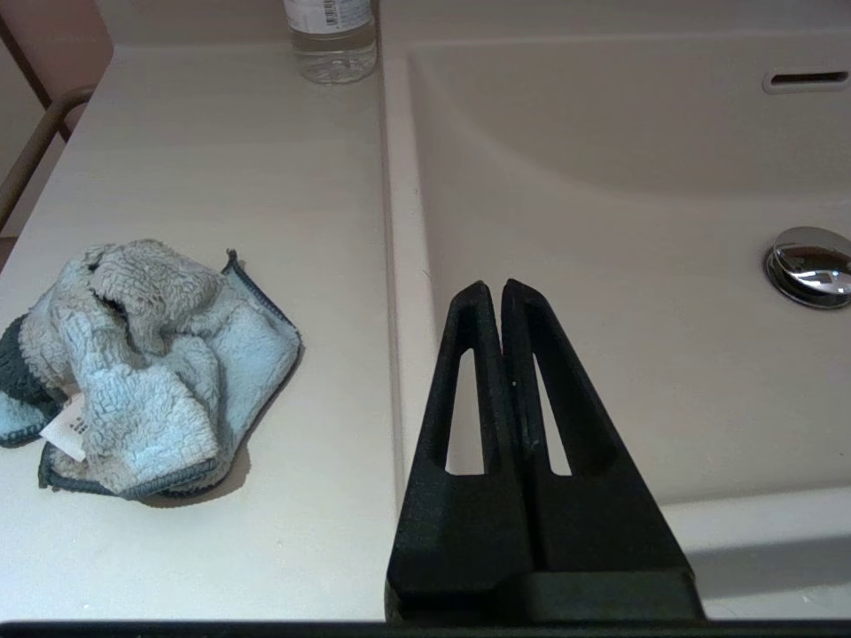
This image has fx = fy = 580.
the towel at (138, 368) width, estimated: 14.6 cm
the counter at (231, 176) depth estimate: 39.1 cm
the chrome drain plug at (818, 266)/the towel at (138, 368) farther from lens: the chrome drain plug
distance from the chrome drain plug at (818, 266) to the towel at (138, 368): 41.3 cm
